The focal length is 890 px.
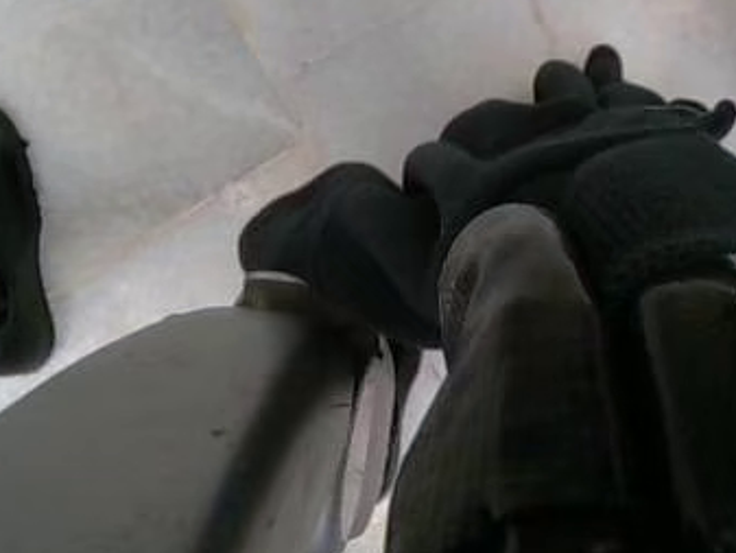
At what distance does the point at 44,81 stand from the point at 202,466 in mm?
549

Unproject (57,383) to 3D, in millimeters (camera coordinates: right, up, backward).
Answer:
(-66, -23, -199)

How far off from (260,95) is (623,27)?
0.255 metres

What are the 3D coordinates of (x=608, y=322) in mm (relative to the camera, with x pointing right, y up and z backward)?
(20, -4, -73)

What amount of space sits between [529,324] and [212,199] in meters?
0.592

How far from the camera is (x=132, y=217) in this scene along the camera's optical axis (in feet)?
2.143

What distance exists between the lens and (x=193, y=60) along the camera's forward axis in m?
0.628

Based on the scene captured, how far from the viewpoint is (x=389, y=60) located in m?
0.613

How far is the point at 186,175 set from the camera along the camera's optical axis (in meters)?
0.644

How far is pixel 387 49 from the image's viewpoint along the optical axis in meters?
0.612

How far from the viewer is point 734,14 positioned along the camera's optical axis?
580mm

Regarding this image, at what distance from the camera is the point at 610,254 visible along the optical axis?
0.080 meters

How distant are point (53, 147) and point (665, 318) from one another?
637mm

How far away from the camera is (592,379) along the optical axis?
0.064 metres

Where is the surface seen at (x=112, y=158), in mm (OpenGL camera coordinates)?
(-178, 83, -647)

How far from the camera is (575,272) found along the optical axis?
7.7cm

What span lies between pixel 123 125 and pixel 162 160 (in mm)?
36

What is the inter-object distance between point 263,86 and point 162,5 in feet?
0.282
